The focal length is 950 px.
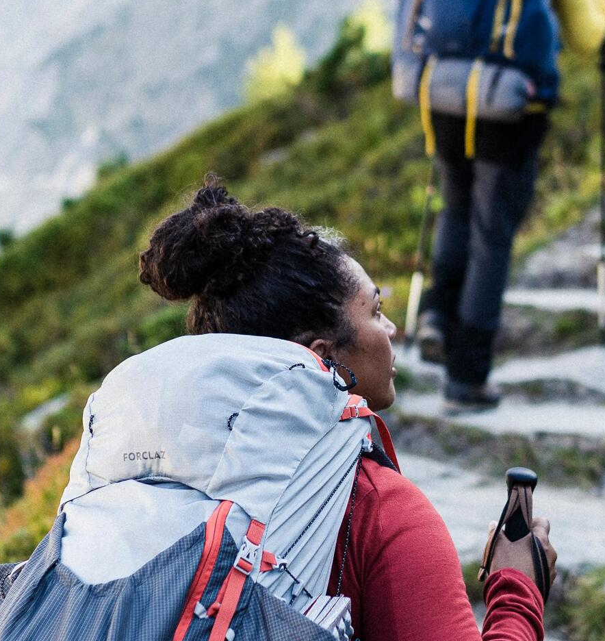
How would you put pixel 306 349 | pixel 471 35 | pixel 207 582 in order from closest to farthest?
pixel 207 582 < pixel 306 349 < pixel 471 35

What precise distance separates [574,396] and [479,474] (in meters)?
0.94

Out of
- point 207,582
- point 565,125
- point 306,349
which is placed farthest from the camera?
point 565,125

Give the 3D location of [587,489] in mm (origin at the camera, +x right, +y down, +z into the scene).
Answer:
(1340, 798, 4472)

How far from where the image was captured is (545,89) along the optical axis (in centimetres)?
440

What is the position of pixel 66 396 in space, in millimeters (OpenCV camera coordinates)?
(-1896, 608, 7597)

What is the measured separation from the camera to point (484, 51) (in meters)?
4.30

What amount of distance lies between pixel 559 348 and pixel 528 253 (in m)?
1.28

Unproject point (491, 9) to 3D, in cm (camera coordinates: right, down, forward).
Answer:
(83, -137, 426)

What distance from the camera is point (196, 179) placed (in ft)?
50.4

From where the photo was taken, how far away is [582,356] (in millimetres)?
5655

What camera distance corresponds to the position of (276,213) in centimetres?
194

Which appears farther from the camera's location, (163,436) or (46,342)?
(46,342)

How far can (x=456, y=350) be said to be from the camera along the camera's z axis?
16.3 feet

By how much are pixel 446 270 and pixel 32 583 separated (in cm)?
383

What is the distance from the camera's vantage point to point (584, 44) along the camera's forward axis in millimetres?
4637

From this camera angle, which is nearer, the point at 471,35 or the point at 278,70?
the point at 471,35

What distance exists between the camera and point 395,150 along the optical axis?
10.7 meters

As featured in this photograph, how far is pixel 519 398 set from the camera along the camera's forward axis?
543 cm

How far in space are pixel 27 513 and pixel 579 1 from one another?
3.66m

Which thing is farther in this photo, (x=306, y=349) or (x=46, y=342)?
(x=46, y=342)

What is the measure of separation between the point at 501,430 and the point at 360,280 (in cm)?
316

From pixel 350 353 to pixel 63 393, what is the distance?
6.29 meters
